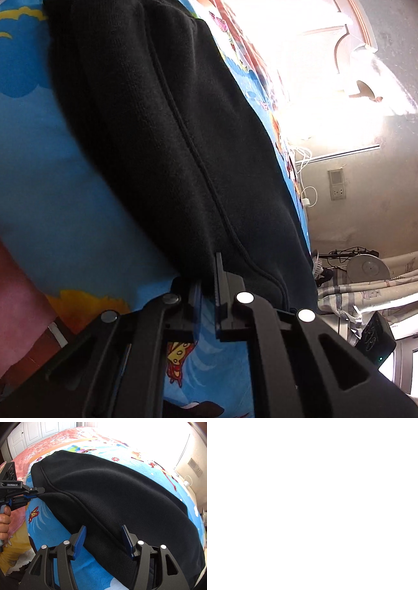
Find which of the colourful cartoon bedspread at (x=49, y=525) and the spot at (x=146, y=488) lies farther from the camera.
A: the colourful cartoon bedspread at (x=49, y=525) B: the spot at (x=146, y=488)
B
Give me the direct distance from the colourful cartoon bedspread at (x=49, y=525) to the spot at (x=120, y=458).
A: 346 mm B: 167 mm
A
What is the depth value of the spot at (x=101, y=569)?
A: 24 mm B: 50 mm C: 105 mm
C
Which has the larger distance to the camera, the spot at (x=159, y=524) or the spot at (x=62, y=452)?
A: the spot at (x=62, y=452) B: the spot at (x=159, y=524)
A
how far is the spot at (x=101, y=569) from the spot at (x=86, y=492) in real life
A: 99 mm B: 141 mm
B
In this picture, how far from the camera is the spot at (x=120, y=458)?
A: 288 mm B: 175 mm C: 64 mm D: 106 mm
A
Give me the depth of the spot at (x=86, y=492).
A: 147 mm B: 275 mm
A
